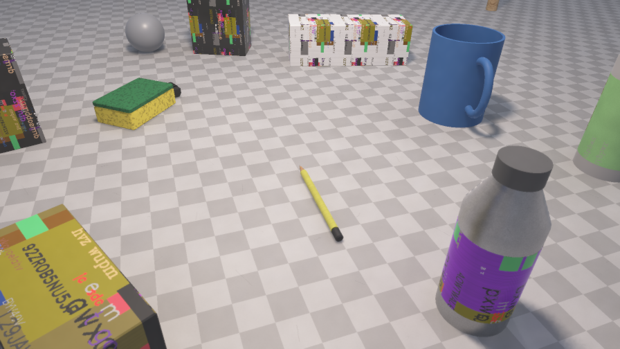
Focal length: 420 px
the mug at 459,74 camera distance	20 inches.
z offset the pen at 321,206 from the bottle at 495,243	6 inches.
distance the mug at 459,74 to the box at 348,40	10 inches.
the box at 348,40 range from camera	28 inches.
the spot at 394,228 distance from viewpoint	15 inches.
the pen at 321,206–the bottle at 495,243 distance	7 inches.
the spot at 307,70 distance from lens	28 inches.
